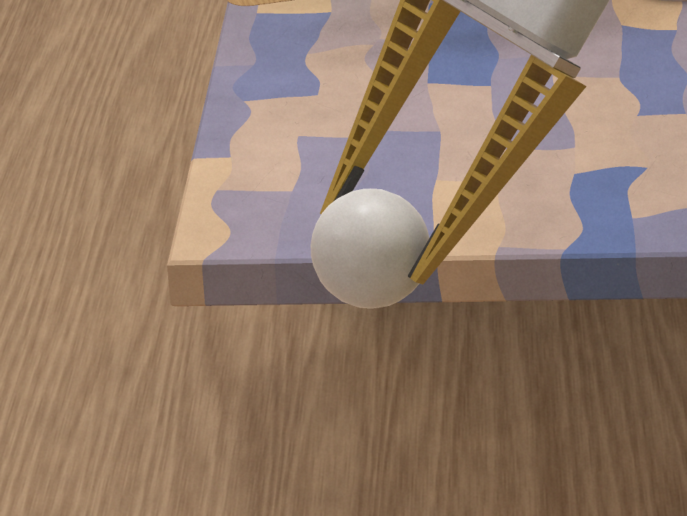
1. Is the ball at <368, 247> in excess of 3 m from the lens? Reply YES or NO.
NO.
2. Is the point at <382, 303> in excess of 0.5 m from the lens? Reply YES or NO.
YES.
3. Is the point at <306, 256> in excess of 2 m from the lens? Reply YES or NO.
NO.
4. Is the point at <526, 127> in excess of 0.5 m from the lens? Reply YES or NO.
YES.
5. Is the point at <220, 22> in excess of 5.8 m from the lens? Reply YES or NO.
NO.
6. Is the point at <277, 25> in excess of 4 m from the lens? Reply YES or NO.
NO.
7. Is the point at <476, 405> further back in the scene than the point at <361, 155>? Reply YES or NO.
YES.
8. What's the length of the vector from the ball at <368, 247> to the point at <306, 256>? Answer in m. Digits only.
0.23
